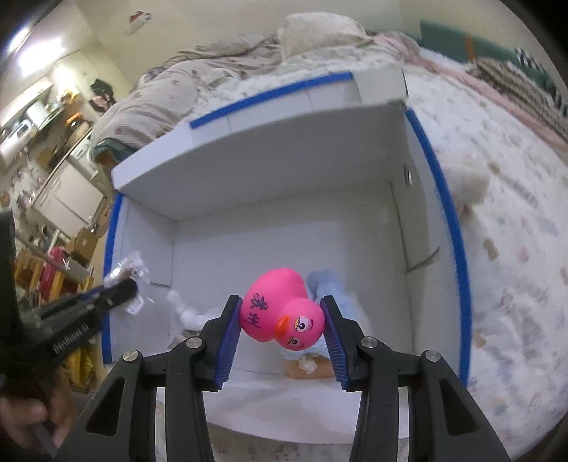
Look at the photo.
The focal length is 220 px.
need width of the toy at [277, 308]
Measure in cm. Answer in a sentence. The real-world width of the toy at [277, 308] is close to 3.5 cm.
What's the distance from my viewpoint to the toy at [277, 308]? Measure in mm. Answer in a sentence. In this image, the depth of the toy at [277, 308] is roughly 99 mm.
